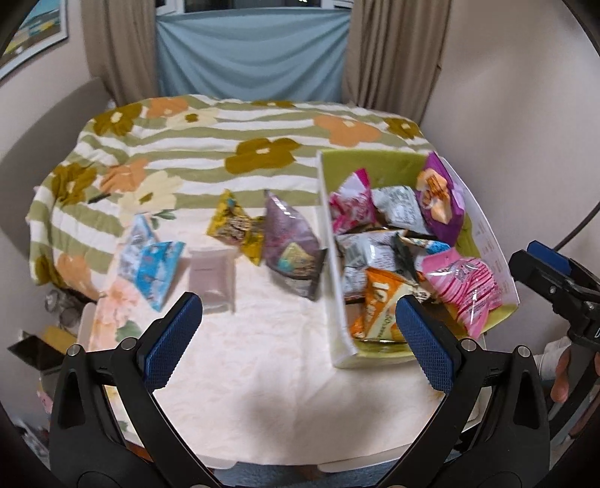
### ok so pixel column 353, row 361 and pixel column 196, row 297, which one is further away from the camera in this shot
Pixel column 353, row 361

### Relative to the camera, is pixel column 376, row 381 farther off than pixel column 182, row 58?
No

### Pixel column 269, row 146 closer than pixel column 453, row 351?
No

